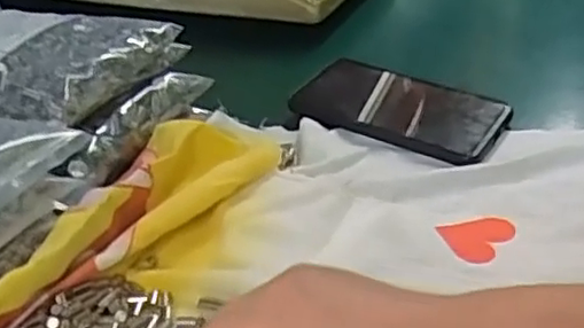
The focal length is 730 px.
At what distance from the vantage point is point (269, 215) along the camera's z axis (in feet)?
1.544

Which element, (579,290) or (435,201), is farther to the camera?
(435,201)

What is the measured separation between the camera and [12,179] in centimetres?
38.9

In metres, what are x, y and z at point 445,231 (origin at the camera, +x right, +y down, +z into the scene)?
(0.095, 0.042, 0.446)

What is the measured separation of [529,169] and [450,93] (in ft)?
0.339

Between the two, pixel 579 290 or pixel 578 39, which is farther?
pixel 578 39

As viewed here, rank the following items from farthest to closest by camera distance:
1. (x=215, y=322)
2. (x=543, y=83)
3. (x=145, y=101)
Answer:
(x=543, y=83) → (x=145, y=101) → (x=215, y=322)

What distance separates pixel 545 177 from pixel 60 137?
0.300m

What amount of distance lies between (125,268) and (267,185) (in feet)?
0.331

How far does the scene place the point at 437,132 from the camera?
0.518 metres

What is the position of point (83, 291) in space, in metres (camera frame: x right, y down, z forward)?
(-0.114, 0.070, 0.432)

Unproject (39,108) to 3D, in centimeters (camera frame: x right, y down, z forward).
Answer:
(-14.5, -3.3, 44.9)

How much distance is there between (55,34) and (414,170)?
0.256 metres

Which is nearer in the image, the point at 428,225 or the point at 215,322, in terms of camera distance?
the point at 215,322

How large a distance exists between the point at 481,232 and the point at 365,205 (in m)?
0.077

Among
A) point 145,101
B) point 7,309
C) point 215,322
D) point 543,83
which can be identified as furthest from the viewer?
point 543,83

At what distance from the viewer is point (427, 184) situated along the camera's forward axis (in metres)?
0.479

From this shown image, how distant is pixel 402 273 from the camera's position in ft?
1.396

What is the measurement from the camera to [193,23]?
29.22 inches

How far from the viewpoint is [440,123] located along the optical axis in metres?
0.526

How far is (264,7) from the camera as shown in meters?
0.707

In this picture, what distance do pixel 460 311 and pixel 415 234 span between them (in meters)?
0.168

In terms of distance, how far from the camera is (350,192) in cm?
48.1
